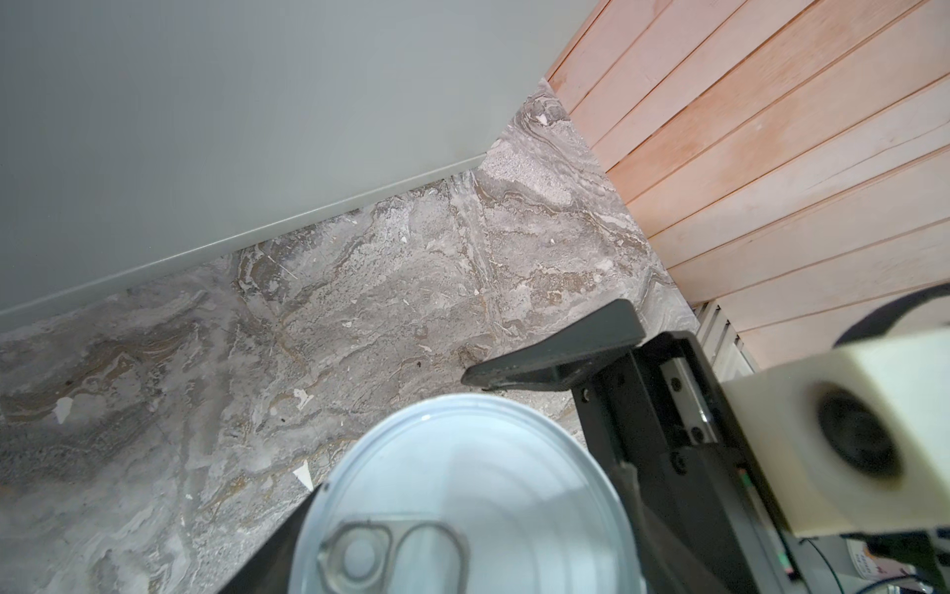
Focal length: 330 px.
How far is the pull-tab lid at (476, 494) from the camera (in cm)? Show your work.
Physical size ≈ 6.7 cm
Edges: (317, 494), (615, 494)
Size in the image = 615 − 317 = 298 px
Depth = focal length × physical size ÷ size in the image = 330 × 6.7 ÷ 298 = 7.4 cm
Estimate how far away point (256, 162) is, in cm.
18.3
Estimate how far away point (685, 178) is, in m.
0.532
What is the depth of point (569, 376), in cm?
17.3
